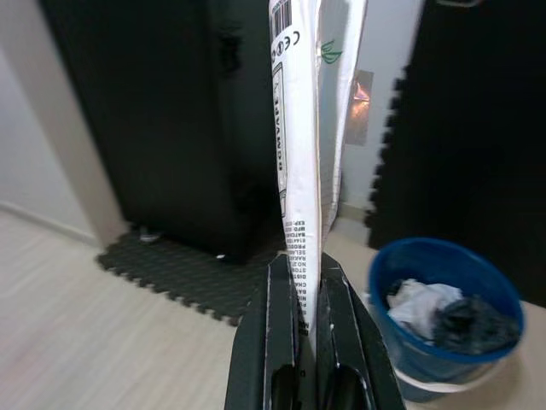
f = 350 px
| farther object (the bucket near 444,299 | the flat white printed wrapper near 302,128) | the bucket |
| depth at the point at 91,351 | 907 mm |
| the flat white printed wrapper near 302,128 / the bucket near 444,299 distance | 898 mm |
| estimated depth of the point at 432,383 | 733 mm |
